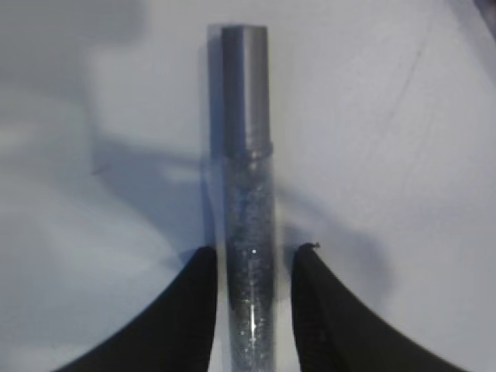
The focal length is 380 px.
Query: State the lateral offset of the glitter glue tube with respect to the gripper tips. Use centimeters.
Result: Approximately 0.2 cm to the left.
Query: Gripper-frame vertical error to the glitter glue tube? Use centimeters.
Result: Nudge it 3.1 cm up.
